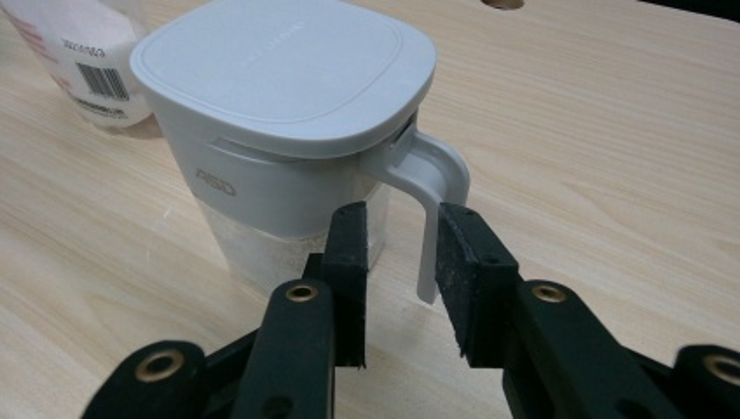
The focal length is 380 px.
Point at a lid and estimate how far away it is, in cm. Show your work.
Pixel: (306, 72)
Edges: (138, 78), (430, 78)
Apparent span = 430 − 138 = 292 px
Real span ≈ 8.7 cm
Distance = focal length × real span / apparent span = 380 × 8.7 / 292 = 11.3 cm
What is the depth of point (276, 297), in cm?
6.9
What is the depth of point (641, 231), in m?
0.224
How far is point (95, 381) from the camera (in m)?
0.162
